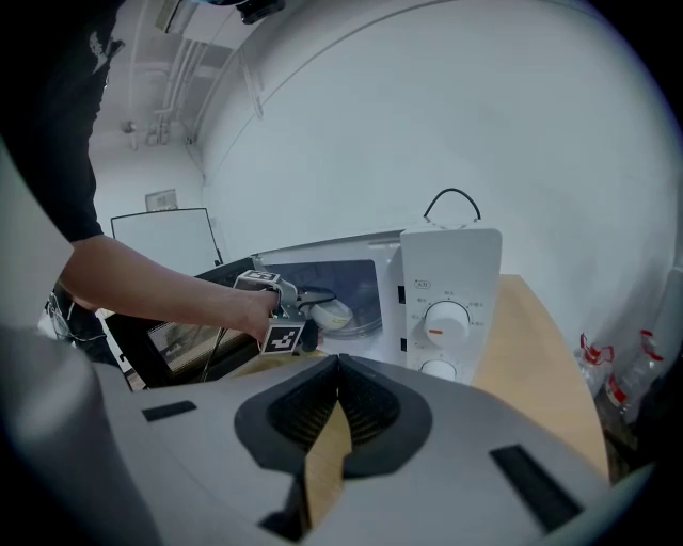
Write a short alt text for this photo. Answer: Person reaching into an open microwave
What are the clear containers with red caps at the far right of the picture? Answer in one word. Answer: Bottles
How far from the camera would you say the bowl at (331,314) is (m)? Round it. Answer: 0.30
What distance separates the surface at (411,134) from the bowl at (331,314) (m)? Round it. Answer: 0.70
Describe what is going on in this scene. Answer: A person in a dark top is reaching toward the inside of an open white microwave, with a device bearing black-and-white markers at their hand. The microwave sits on a wooden surface against a plain white wall. The dark jaws of a gripper fill the bottom of the view.
